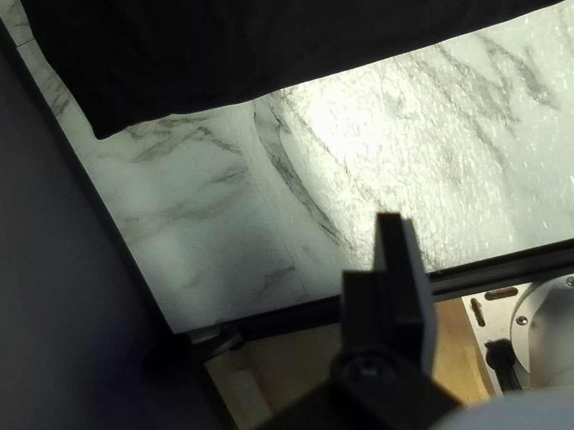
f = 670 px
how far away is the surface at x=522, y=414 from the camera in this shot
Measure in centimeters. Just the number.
7.2
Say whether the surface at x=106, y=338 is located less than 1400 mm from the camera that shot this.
Yes.
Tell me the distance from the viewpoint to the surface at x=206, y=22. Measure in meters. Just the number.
0.544
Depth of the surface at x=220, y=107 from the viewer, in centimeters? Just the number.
57.5
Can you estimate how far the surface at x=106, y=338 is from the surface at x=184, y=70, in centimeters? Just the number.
26.6
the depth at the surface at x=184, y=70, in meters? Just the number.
0.563
